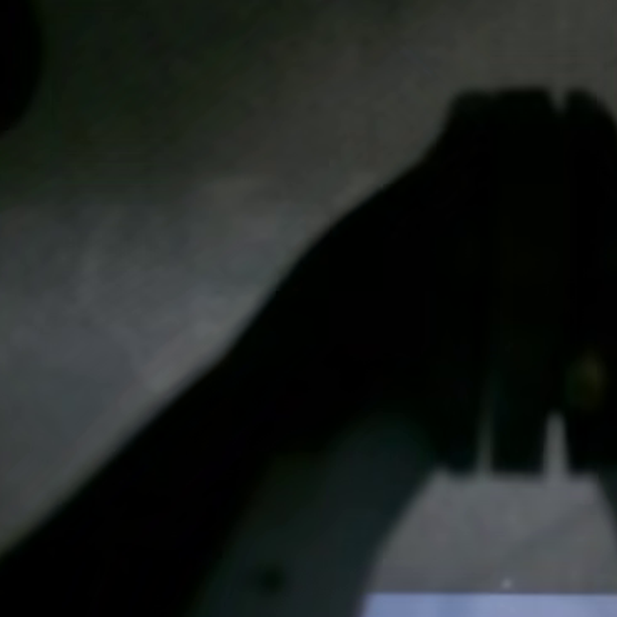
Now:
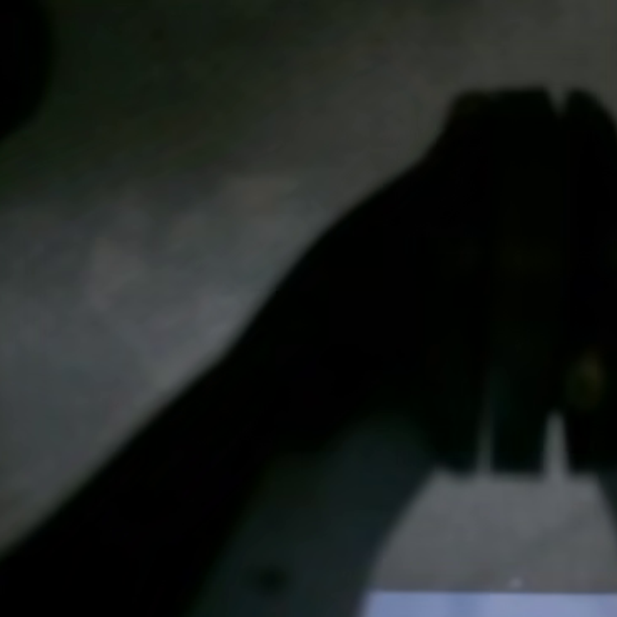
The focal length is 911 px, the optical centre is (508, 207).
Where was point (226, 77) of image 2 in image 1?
[217, 78]
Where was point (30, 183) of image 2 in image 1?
[21, 184]
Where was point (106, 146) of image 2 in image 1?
[97, 147]
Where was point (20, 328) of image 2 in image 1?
[11, 330]
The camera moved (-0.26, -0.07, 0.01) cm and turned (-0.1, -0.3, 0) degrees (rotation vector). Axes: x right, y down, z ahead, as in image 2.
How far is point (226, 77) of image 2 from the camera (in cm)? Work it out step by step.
Same point in image 1: (217, 78)
Lens distortion: small
Without the rotation = (217, 78) rotated by (0.1, 0.3, 0) degrees = (222, 77)
Disparity in x = 222 - 226 = -4 px, too small to triangulate
Depth by eye ≈ 69.5 cm
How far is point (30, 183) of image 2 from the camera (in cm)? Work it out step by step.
Same point in image 1: (21, 184)
Lens distortion: small
Without the rotation = (21, 184) rotated by (0.1, 0.3, 0) degrees = (27, 182)
Disparity in x = 27 - 30 = -3 px, too small to triangulate
Depth by eye ≈ 75.9 cm
